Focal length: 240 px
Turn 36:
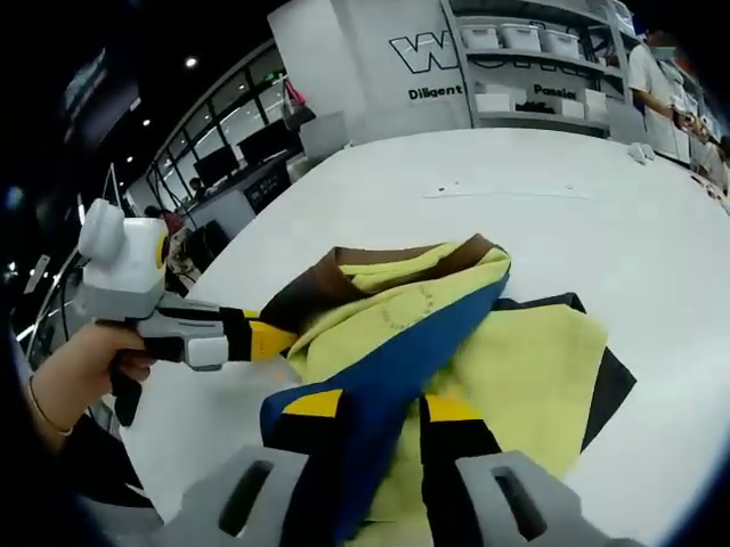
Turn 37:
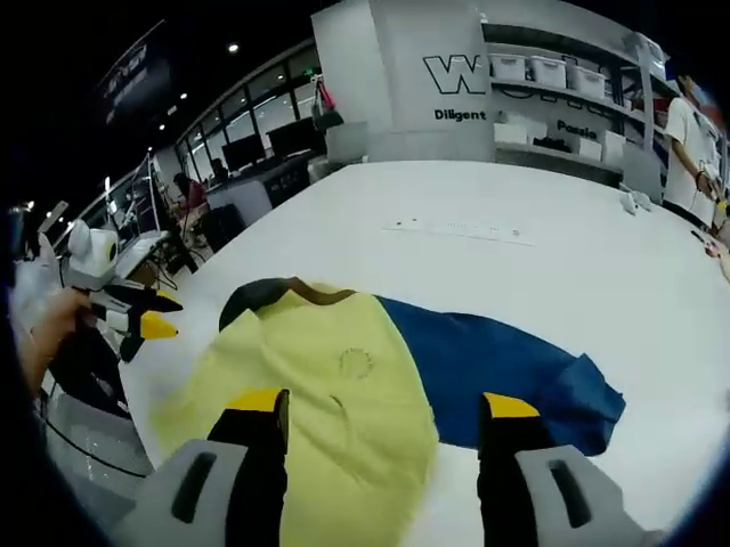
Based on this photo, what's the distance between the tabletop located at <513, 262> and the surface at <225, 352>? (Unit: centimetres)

32.9 cm

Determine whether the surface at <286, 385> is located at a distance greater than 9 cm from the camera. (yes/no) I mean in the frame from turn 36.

Yes

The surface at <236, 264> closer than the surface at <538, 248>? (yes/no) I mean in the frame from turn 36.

No

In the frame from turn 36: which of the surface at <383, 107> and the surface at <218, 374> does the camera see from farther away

The surface at <383, 107>

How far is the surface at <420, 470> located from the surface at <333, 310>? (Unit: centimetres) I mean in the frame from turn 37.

16.1 cm

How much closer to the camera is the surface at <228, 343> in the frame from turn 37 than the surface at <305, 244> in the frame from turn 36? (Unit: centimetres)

20.8 cm

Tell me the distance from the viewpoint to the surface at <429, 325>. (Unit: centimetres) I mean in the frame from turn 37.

20.4 cm

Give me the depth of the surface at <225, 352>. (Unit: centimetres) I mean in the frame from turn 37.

21.6 cm

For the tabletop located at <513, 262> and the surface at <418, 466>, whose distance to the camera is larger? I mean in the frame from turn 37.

The tabletop located at <513, 262>

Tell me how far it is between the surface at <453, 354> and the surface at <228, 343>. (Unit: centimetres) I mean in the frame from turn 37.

22.9 cm

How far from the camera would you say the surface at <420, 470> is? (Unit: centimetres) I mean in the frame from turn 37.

13.3 cm

